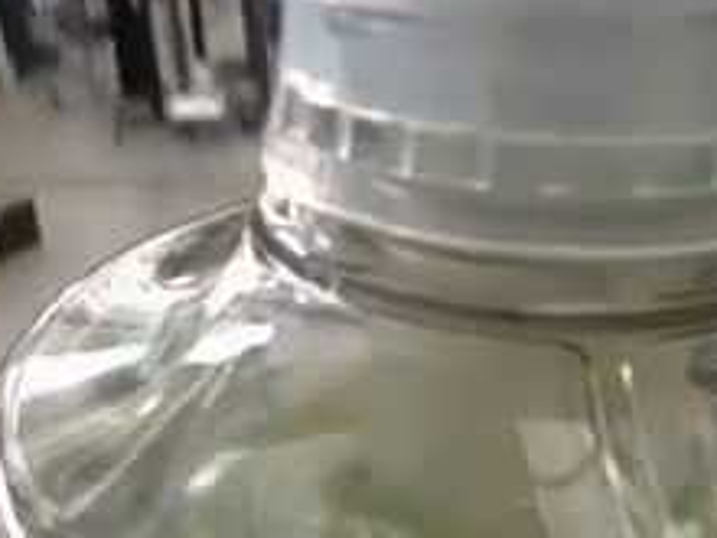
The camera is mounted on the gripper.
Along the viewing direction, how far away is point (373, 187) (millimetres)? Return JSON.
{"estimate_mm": 78}
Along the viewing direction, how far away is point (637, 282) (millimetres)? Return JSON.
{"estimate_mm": 78}
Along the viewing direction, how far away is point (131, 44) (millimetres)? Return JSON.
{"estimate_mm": 5949}
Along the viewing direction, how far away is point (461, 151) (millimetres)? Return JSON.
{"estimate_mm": 77}
